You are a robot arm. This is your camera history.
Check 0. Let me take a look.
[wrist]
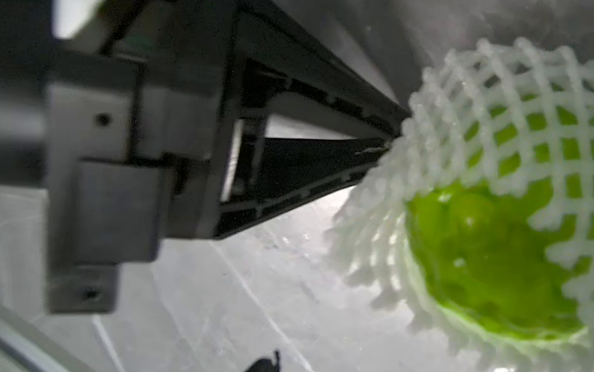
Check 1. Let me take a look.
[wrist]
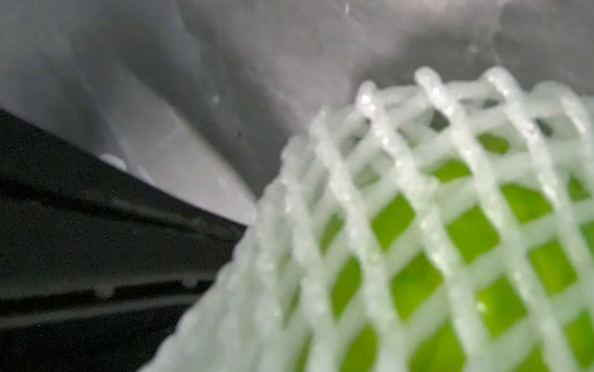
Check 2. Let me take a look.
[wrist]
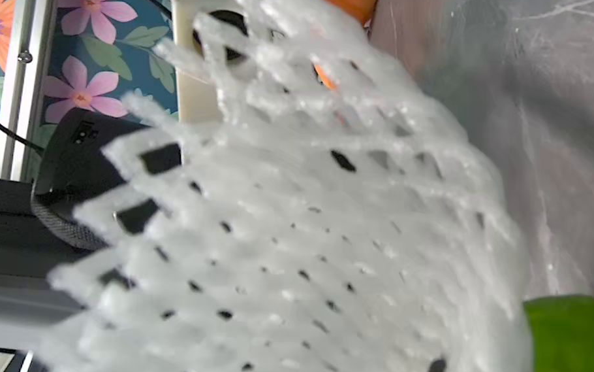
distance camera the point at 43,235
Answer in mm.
329 mm
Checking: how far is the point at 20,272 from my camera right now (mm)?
328 mm
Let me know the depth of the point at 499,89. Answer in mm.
232 mm
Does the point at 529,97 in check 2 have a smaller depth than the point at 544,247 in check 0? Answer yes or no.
no
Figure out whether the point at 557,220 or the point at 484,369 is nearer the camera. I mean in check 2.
the point at 484,369
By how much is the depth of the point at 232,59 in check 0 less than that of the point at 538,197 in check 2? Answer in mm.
61 mm
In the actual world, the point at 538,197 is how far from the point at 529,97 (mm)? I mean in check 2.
52 mm
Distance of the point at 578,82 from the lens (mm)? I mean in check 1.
91 mm
